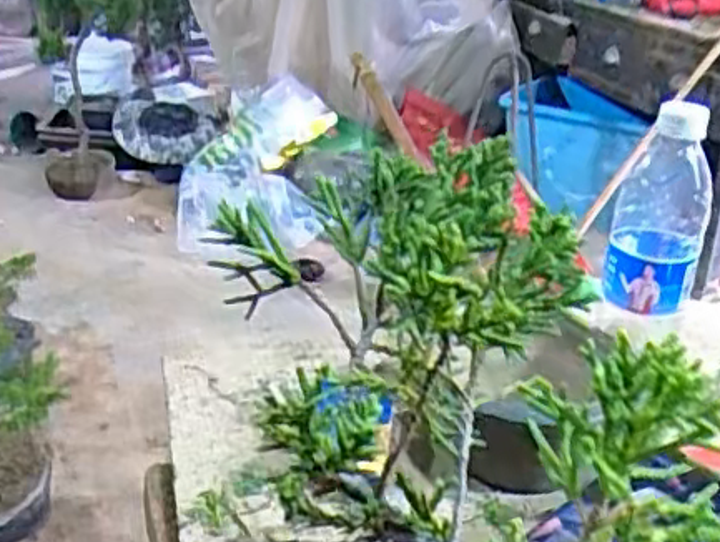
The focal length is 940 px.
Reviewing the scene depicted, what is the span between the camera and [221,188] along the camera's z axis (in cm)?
256.6

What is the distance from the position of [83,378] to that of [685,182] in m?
1.579

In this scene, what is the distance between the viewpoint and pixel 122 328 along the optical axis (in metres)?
2.145

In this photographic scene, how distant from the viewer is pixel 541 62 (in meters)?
2.703

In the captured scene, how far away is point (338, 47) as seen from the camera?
8.830 feet

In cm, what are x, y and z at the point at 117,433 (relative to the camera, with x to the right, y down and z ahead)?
(-44.0, 29.4, 169.6)

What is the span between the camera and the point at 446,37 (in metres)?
2.505

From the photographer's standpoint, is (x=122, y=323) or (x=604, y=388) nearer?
(x=604, y=388)

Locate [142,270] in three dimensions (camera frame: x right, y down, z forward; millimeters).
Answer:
(-550, -2, 2371)

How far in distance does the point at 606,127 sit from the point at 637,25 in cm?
29.7

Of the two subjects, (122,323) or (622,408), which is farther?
(122,323)

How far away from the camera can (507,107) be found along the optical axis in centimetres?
250.2

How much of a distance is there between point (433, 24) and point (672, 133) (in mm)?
1878

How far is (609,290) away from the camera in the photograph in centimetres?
67.0

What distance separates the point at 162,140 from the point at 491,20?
42.21 inches

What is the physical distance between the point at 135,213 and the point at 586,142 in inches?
51.15

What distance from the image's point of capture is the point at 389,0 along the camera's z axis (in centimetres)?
234.9

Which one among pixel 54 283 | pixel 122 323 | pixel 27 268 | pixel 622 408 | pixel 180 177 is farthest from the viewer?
pixel 180 177

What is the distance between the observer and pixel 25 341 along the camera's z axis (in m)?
1.754

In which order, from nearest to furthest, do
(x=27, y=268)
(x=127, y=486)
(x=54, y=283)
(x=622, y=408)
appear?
(x=622, y=408), (x=127, y=486), (x=27, y=268), (x=54, y=283)

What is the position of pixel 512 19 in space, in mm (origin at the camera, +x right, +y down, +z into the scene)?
(428, -705, 2633)

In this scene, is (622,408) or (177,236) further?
(177,236)

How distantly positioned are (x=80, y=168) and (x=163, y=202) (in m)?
0.313
